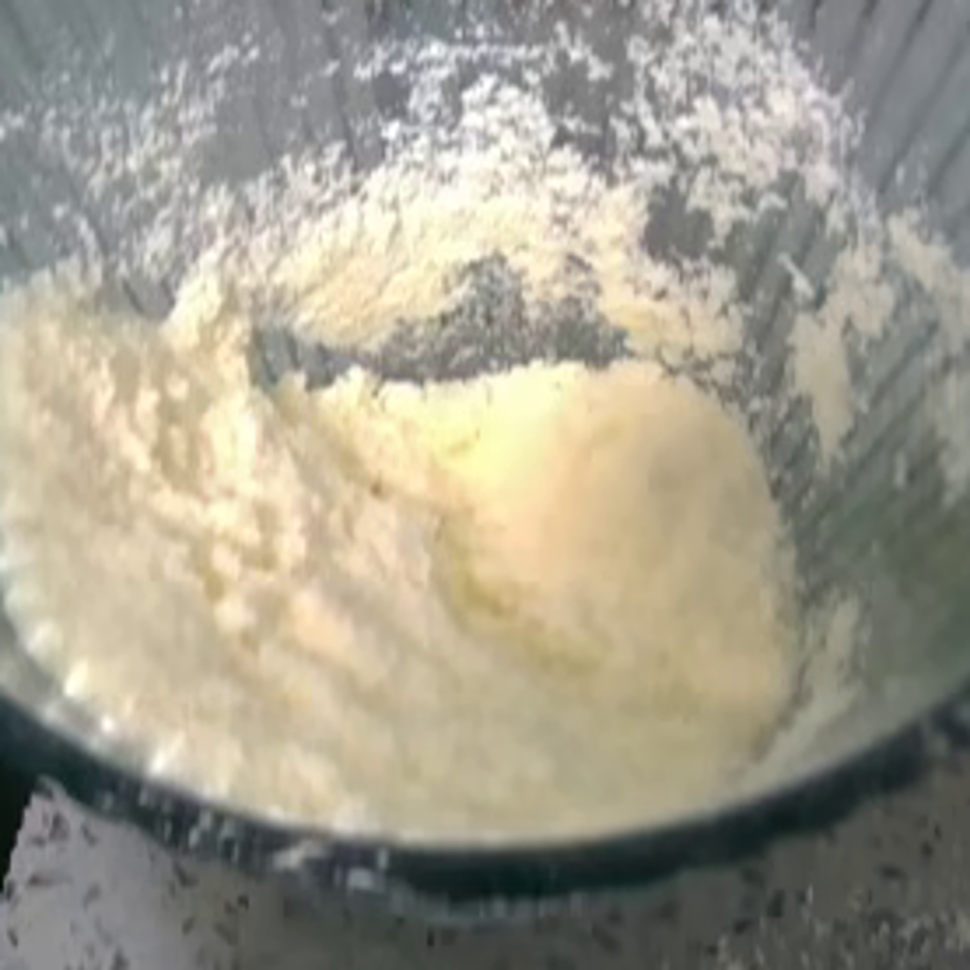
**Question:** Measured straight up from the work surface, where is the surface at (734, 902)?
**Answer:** Around 0.0 cm

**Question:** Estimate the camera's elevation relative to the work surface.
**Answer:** Around 16.1 cm

